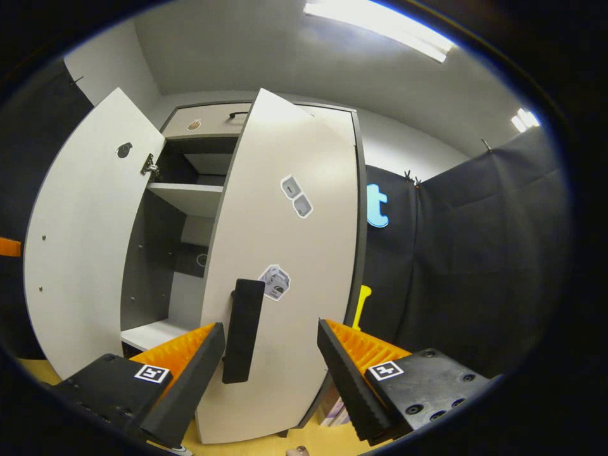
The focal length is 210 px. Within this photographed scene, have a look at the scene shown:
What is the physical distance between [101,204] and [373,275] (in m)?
1.06

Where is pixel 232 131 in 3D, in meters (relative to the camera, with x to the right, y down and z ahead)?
(-0.161, -0.269, 0.418)

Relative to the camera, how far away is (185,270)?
0.56m

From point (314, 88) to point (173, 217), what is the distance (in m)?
1.84

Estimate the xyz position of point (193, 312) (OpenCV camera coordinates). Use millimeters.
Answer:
(-342, 312, 526)

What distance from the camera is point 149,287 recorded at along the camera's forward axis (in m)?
0.42

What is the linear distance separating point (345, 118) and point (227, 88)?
1.81 m

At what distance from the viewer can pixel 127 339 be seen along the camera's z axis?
0.26m

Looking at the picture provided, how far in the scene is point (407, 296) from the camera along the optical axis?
0.94 m

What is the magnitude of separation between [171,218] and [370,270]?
881mm

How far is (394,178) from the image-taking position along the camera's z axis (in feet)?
3.74

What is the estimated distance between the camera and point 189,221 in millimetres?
606

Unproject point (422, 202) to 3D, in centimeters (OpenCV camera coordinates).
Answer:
(72.8, -17.1, 107.0)

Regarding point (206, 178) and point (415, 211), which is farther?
point (415, 211)

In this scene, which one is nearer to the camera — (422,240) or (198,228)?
(198,228)

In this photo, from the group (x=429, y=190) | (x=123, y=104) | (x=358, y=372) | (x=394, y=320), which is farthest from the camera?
(x=429, y=190)

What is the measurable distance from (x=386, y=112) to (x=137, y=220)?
2293 millimetres

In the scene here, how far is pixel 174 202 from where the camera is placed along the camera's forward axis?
1.614 ft

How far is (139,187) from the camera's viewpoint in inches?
13.55

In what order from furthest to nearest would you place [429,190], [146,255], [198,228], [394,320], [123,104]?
[429,190] > [394,320] > [198,228] > [146,255] > [123,104]

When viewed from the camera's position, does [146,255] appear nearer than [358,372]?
No

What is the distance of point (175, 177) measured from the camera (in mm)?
501

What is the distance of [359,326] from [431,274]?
1.528 ft
